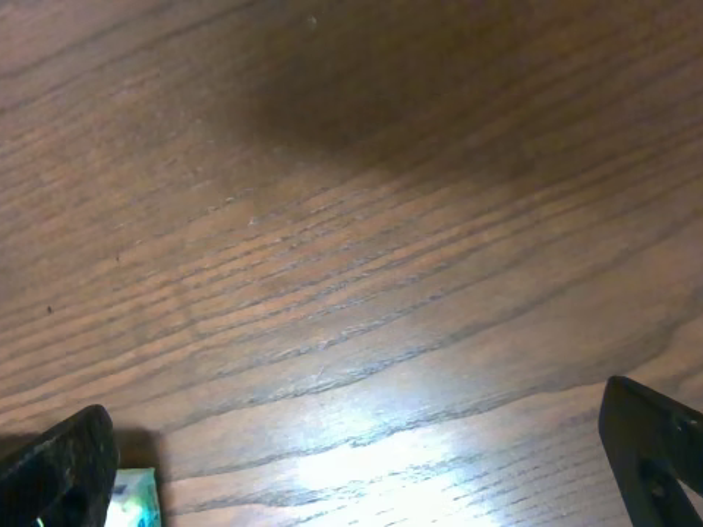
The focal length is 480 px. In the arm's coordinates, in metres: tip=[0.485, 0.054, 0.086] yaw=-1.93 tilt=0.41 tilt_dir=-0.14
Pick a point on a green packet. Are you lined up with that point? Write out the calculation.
Green packet: at (134, 485)
Going straight down, the gripper lands at: (366, 343)
Error right in the image ≈ -0.091 m
Error up in the image ≈ -0.058 m
Image right, in the arm's axes = (cos(yaw), sin(yaw)) = (cos(-1.93), sin(-1.93)) = (-0.352, -0.936)
Image up, in the arm's axes = (-sin(yaw), cos(yaw)) = (0.936, -0.352)
Move = error right · image right + error up · image up = -0.091 · (-0.352, -0.936) + (-0.058) · (0.936, -0.352) = (-0.022, 0.106) m
New position = tip + move = (0.485, 0.054) + (-0.022, 0.106) = (0.463, 0.160) m
Distance to move = √((-0.022)² + 0.106²) = 0.108 m
Lined up (within 0.02 m)? 0.108 ≥ 0.02, so no
